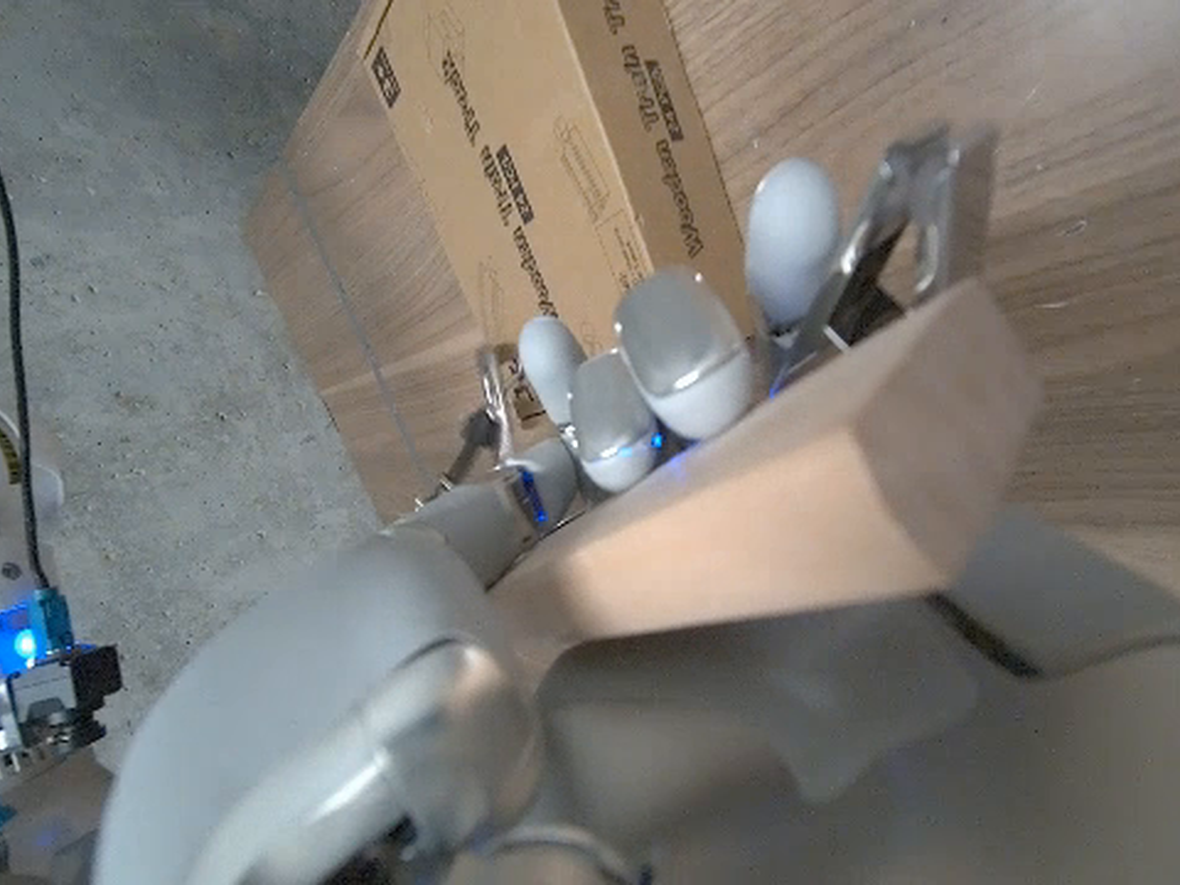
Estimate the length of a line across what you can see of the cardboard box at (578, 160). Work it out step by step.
Actual size ≈ 15.1 cm
Edge pixels: (431, 210), (702, 119)
Apparent size = √((702 - 431)² + (210 - 119)²) = 286 px
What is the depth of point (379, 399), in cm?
64.6
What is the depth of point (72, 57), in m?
0.616
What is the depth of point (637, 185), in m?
0.222
